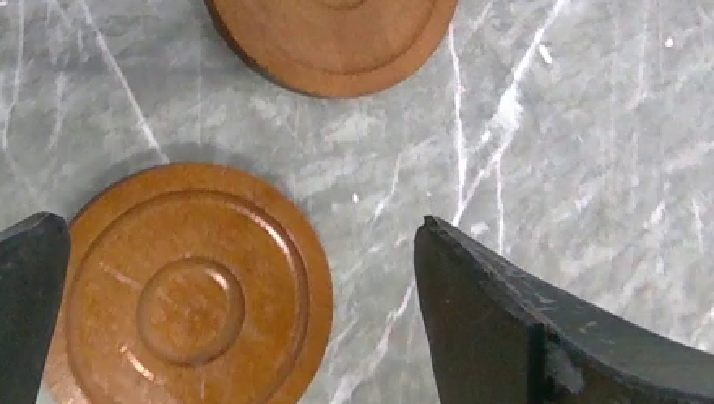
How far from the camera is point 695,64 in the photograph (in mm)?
370

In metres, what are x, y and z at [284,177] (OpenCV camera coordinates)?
(-0.029, -0.010, 0.274)

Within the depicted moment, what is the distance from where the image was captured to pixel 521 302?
3.94 inches

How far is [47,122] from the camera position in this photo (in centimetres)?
23.0

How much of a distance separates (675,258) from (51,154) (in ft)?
0.993

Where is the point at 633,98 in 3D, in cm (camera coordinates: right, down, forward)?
(13.1, -5.1, 35.3)

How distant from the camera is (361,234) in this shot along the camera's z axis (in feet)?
0.957

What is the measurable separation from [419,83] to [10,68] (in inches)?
6.36

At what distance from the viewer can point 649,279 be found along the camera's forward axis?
0.368 m

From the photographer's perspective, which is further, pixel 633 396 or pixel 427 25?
pixel 427 25

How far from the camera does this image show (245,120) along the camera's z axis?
264 mm

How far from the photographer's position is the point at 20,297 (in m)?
0.116

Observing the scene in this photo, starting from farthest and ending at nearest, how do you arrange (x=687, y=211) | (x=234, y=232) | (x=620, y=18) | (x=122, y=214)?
(x=687, y=211) → (x=620, y=18) → (x=234, y=232) → (x=122, y=214)

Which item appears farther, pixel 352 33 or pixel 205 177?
pixel 352 33

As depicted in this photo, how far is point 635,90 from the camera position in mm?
353

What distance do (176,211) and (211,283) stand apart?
3.0cm

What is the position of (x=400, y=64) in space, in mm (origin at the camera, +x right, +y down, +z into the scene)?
(16, -55, 280)

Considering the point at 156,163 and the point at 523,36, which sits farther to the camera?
the point at 523,36

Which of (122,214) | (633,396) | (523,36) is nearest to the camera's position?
(633,396)

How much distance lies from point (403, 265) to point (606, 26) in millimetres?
152

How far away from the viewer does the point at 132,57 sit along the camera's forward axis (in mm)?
242

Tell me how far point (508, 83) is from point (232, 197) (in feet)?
0.454

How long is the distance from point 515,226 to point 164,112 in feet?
0.544
